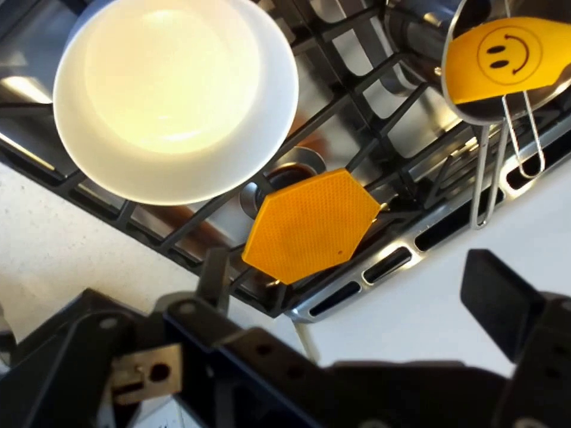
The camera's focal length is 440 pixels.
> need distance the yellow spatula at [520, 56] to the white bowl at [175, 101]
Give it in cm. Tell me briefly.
Close to 28.6 centimetres.
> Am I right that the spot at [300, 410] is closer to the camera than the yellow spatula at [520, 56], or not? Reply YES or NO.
YES
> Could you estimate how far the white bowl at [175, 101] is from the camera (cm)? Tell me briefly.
37.4 centimetres or so.
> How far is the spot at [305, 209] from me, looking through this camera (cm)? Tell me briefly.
Around 52.6 centimetres.
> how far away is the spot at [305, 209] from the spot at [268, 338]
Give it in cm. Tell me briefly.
Roughly 43.4 centimetres.
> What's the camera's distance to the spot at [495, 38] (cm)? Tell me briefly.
Somewhere near 36.8 centimetres.
